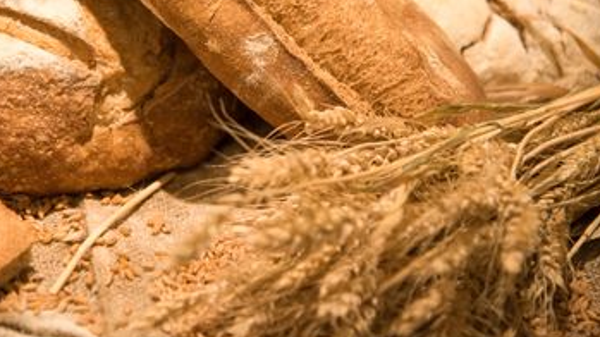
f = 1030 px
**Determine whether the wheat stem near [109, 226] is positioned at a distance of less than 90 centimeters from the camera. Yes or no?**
Yes

